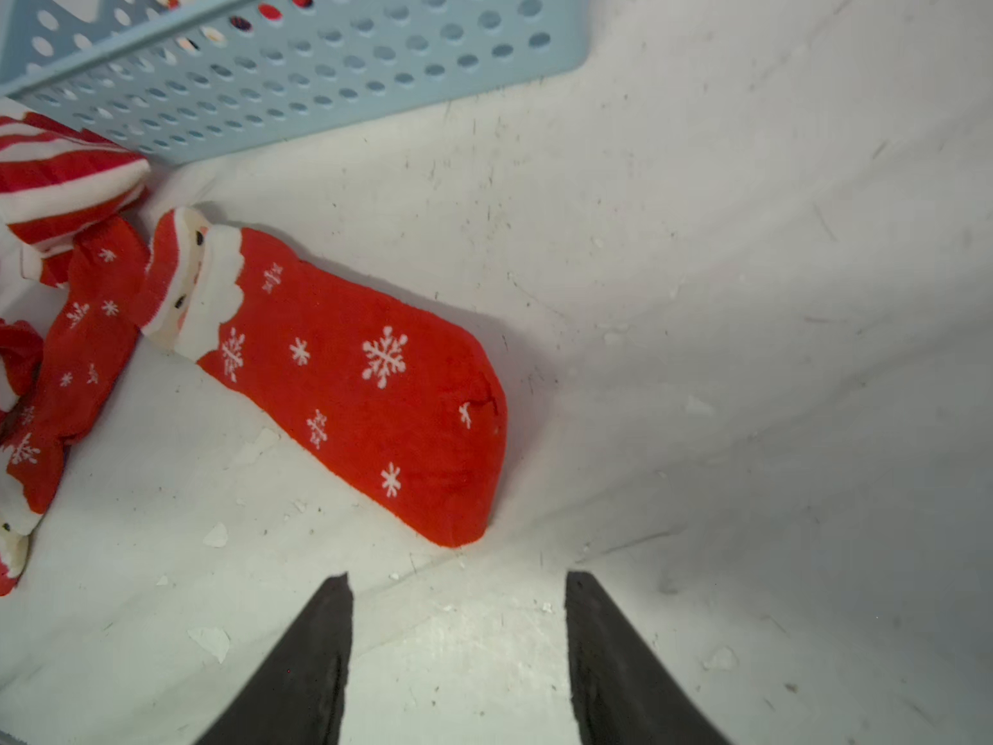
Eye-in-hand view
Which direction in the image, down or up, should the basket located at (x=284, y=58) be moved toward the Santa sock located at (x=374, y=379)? down
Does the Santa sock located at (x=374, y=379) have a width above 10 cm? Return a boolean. false
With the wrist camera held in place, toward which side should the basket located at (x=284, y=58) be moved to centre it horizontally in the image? right
